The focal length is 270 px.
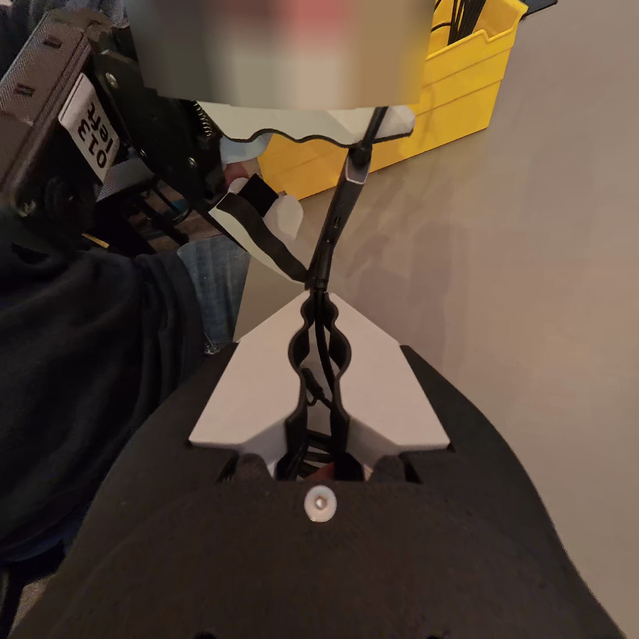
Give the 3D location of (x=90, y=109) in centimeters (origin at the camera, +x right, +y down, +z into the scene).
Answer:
(-10.9, -10.0, 12.7)

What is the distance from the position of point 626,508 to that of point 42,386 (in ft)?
1.419

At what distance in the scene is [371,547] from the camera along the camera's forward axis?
1.74 inches

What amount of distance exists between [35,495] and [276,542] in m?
0.318

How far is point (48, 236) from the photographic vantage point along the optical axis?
0.383 feet

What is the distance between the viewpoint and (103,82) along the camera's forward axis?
0.425 feet

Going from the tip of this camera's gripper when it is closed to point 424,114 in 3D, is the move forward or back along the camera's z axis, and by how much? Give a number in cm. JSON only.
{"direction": "forward", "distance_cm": 15.3}

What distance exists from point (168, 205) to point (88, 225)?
85.91 inches

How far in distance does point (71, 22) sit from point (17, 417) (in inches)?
10.70

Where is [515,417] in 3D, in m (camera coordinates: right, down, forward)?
(0.142, 0.071, 0.194)

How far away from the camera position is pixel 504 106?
0.338m

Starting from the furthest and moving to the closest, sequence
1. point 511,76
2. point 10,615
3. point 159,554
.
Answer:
1. point 511,76
2. point 10,615
3. point 159,554

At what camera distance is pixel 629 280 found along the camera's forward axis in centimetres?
20.8

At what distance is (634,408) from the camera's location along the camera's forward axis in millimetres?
174

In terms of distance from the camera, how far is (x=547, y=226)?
0.249 metres

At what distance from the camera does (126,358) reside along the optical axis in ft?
0.963

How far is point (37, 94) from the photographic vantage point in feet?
0.365

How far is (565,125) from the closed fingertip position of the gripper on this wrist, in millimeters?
362

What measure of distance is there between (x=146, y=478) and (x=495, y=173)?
0.387m

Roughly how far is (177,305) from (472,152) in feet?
1.380

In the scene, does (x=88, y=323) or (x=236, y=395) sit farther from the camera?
(x=88, y=323)

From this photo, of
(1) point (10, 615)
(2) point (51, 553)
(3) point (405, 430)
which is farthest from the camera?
(2) point (51, 553)

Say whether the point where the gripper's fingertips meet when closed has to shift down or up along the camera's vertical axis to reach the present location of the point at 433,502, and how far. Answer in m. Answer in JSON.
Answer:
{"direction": "down", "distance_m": 0.049}

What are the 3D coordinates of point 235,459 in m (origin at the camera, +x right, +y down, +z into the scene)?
(-0.019, 0.032, 0.061)

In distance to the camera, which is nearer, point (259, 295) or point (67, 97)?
point (67, 97)

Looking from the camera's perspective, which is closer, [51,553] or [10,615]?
[10,615]

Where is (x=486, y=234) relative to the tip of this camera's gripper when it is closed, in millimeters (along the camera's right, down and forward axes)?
(166, -70, 115)
